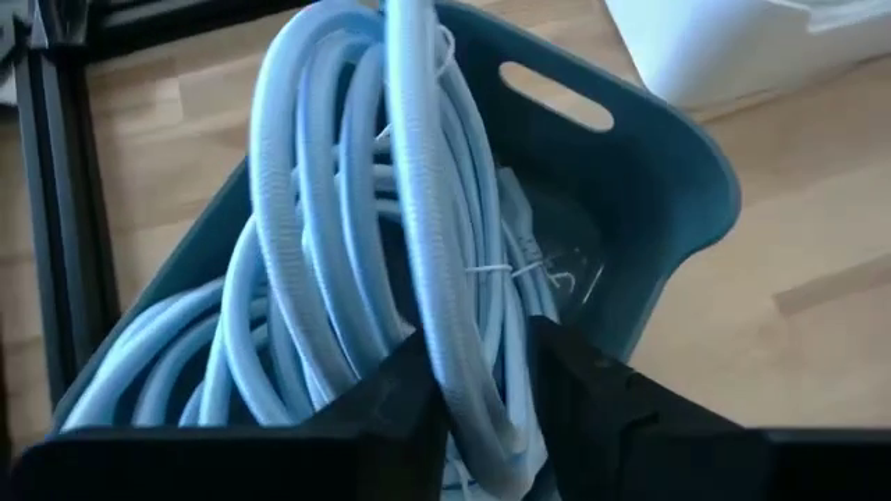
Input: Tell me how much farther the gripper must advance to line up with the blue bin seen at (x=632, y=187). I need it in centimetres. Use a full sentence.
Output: The approach depth from the fingertips to the blue bin is about 8.4 centimetres.
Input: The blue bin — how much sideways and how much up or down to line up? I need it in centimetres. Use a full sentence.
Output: Aligning the claw with the blue bin in the tool frame takes 6.3 centimetres to the right and 1.9 centimetres up.
